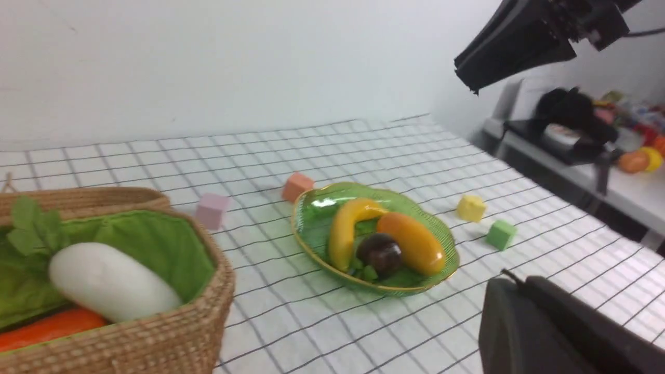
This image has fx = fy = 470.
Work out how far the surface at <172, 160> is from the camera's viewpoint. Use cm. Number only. 77.6
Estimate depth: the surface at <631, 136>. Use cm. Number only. 141.7
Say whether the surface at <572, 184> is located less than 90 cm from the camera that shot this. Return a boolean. false
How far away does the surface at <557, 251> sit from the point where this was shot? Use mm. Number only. 809
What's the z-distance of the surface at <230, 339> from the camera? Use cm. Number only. 49.8
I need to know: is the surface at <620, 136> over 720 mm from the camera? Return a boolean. true
